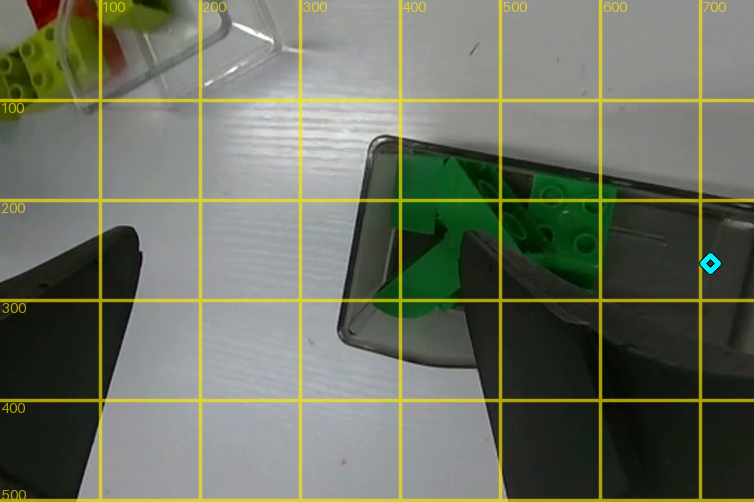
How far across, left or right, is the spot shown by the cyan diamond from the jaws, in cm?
right by 17
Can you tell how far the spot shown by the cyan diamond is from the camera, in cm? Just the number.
24
